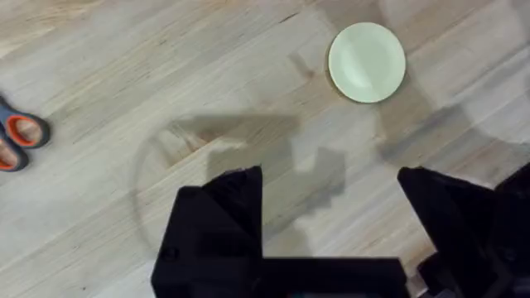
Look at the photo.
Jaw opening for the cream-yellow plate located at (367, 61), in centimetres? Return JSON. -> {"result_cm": 11.6}
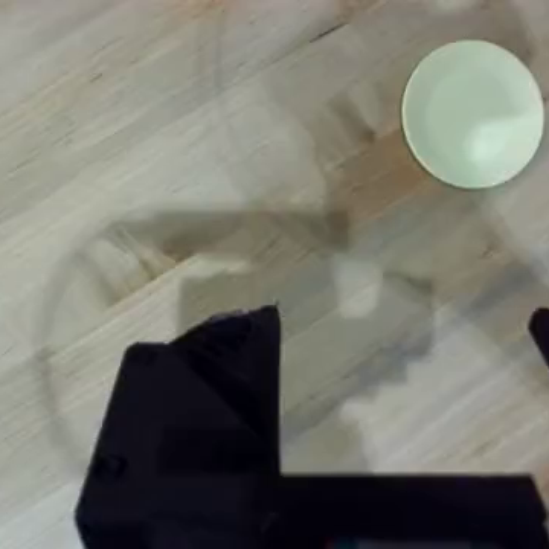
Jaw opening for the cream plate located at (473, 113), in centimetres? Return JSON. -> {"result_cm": 11.5}
